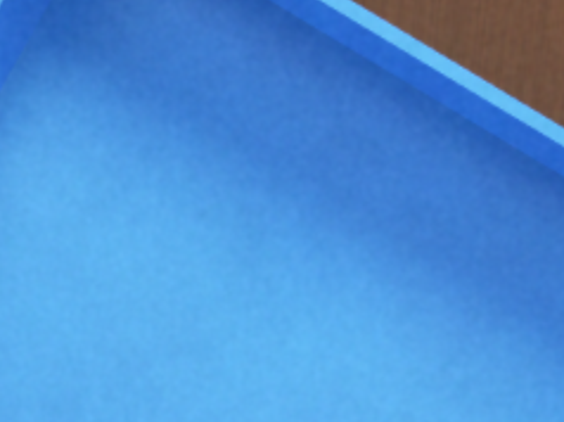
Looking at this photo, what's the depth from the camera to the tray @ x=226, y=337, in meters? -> 0.386
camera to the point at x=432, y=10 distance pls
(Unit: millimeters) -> 392
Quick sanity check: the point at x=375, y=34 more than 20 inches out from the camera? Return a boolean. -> false
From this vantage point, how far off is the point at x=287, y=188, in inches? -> 15.3
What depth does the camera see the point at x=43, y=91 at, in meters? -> 0.388
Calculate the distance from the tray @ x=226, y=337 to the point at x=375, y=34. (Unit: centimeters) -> 13.5
